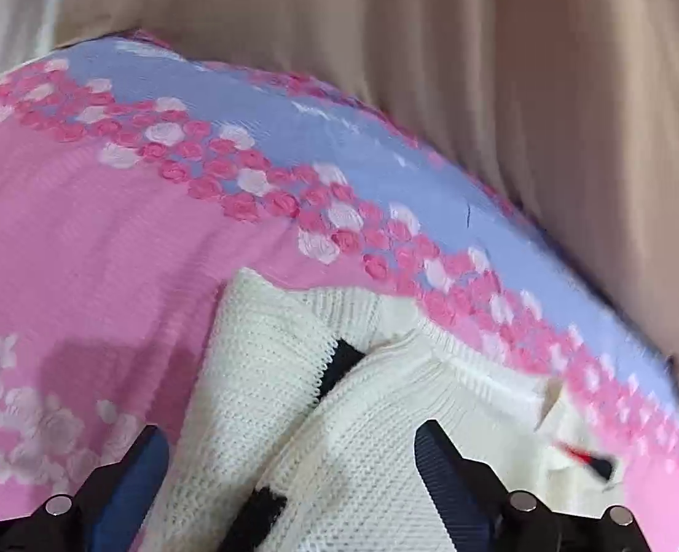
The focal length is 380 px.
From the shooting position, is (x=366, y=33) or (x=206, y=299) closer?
(x=206, y=299)

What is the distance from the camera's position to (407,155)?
519mm

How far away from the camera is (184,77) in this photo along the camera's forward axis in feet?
1.368

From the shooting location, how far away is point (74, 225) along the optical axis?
23.0cm

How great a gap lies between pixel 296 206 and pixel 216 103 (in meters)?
0.190

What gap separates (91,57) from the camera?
1.236 feet

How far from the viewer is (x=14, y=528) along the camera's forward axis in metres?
0.045

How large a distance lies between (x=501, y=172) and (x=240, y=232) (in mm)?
471

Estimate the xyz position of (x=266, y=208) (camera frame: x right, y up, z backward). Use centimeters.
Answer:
(-6.1, 6.0, -32.1)

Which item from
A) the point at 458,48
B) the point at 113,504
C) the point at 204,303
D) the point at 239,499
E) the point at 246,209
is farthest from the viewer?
the point at 458,48

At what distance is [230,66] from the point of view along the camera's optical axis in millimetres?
513

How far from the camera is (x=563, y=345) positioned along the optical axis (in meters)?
0.415

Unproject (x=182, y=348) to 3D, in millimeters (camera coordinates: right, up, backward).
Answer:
(-95, -43, -213)

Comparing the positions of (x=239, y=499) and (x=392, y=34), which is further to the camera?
(x=392, y=34)

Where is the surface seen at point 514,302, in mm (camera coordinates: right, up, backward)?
(206, -24, -411)

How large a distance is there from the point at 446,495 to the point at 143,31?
2.233 ft

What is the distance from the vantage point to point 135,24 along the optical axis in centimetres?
42.9

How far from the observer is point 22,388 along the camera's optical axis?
0.502 feet

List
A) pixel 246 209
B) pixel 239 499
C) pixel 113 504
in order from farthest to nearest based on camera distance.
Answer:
pixel 246 209 > pixel 239 499 > pixel 113 504

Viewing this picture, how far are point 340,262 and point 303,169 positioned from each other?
0.411 ft

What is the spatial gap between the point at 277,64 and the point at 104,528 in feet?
2.008

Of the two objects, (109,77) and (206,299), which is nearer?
(206,299)

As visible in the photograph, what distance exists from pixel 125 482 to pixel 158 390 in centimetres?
13.5
